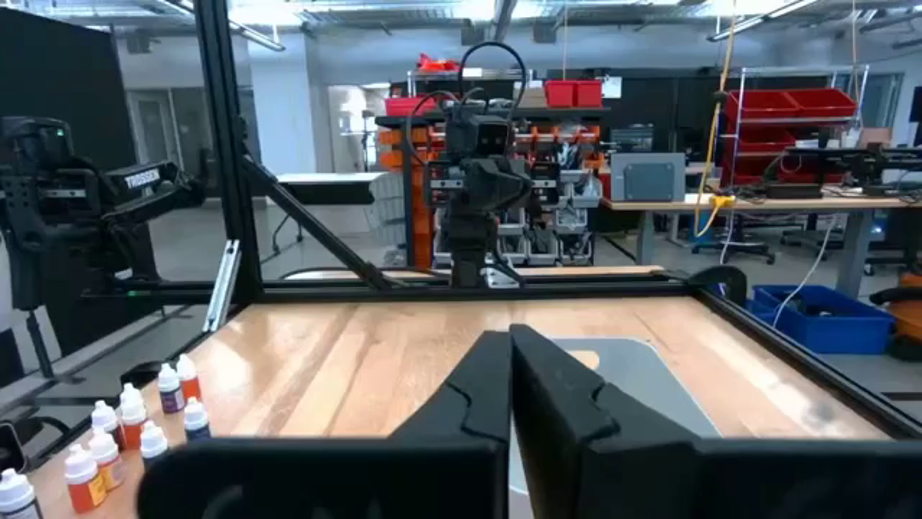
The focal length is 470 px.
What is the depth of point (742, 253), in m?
3.784
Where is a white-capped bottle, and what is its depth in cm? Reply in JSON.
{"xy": [167, 379], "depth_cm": 45.2}
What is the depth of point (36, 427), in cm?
39.6
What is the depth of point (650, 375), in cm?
37.0
